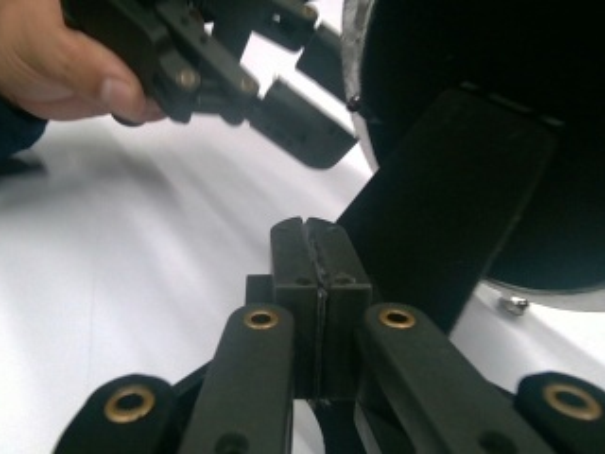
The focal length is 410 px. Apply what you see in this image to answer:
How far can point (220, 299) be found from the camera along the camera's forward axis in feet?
0.634

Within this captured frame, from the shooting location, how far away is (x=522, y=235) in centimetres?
15.3

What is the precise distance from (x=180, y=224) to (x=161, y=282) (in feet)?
0.135

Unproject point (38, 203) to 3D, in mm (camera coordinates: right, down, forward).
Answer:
(-155, -14, 229)

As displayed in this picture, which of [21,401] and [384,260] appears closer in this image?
[384,260]

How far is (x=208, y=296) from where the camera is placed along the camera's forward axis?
19.4 cm

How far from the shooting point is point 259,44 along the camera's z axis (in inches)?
16.03

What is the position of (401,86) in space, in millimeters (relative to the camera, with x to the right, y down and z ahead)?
(37, -54, 159)

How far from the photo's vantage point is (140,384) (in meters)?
0.056

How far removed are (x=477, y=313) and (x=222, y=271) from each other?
4.89 inches

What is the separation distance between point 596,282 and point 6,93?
25.6cm

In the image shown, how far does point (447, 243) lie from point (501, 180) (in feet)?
0.082

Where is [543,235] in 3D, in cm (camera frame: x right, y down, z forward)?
(8.2, 0.3, 14.8)

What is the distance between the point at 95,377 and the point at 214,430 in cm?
14.0

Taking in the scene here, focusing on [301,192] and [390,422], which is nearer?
[390,422]

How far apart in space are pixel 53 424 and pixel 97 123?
0.216 meters

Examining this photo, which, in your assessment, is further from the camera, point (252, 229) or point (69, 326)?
point (252, 229)

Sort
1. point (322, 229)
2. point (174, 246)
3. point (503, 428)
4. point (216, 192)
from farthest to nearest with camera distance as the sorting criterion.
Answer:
point (216, 192) > point (174, 246) > point (322, 229) > point (503, 428)

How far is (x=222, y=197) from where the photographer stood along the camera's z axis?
24.5 centimetres

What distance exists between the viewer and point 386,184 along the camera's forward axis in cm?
12.0

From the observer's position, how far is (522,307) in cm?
20.1

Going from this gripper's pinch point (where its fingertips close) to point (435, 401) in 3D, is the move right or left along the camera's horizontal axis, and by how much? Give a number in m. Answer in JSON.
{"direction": "right", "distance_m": 0.017}

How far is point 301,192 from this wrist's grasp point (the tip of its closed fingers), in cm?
14.3

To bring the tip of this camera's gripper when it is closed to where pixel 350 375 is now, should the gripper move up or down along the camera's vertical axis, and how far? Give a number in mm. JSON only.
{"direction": "down", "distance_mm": 22}

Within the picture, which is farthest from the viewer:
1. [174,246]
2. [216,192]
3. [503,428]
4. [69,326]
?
[216,192]

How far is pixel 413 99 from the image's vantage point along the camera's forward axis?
160 mm

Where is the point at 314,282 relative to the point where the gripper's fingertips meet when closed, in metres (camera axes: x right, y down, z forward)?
(0.003, 0.004, -0.034)
